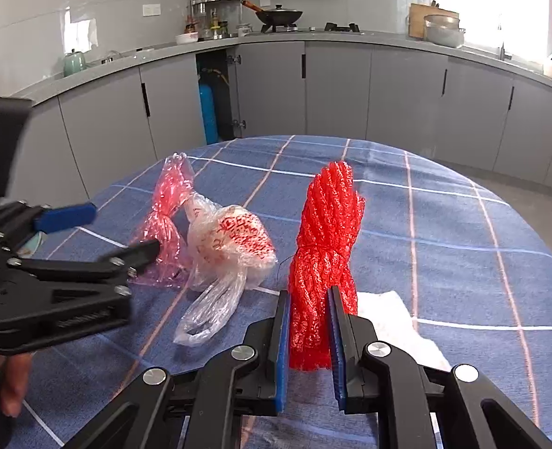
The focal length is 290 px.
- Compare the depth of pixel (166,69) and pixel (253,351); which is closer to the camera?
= pixel (253,351)
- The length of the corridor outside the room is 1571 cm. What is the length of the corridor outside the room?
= The corridor is 1571 cm long.
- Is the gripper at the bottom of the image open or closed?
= The gripper is open.
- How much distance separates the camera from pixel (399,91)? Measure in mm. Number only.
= 1396
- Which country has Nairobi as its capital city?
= Kenya
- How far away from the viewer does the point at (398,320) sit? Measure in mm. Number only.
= 165
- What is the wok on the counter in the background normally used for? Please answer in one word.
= Cooking
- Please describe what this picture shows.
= A black robotic gripper is positioned over a table with a blue checked tablecloth, on which lie crumpled plastic bags and a bright red bundle, with grey kitchen cabinets in the background.
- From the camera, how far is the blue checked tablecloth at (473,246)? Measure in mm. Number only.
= 230
